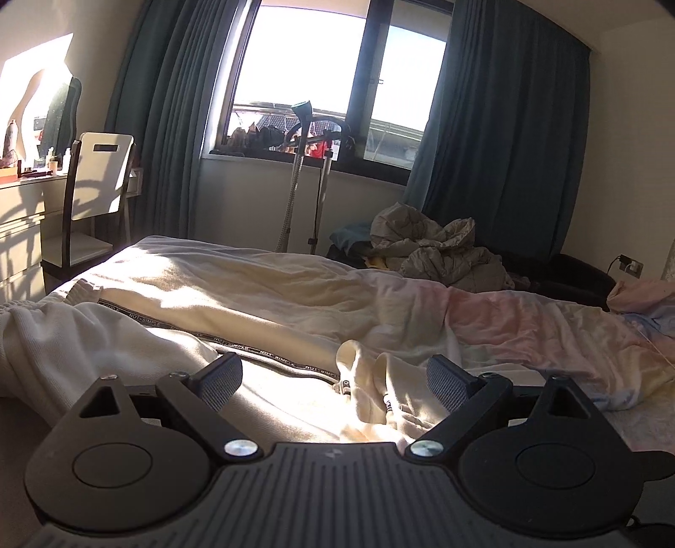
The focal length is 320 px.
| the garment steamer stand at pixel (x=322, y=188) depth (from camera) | 1.36 metres |
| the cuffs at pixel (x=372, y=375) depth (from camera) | 0.31 metres |
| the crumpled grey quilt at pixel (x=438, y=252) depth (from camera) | 1.31 metres |
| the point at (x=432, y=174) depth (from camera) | 1.57 metres |
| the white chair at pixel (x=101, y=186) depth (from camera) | 0.98 metres |
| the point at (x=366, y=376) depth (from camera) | 0.30 metres |
